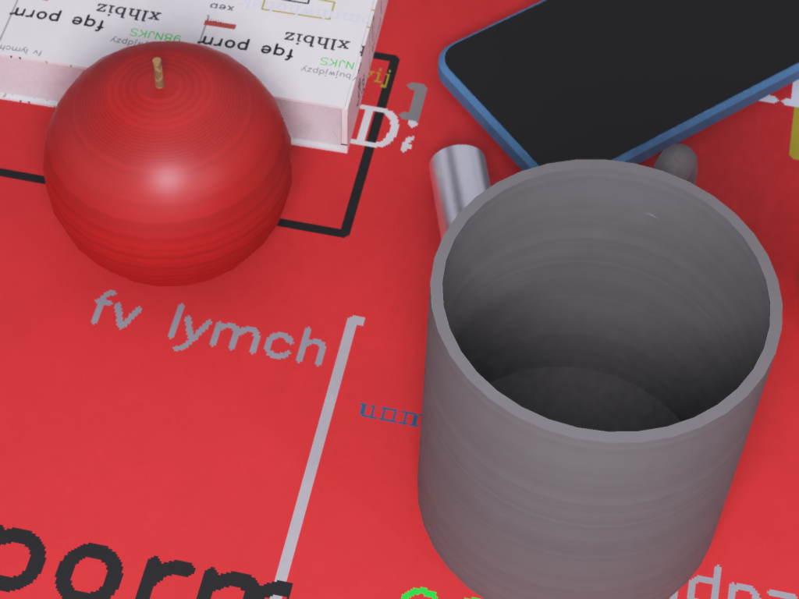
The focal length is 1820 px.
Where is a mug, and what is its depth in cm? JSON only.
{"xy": [592, 347], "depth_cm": 53.4}
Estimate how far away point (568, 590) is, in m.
0.48
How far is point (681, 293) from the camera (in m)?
0.50
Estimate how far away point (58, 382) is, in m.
0.54
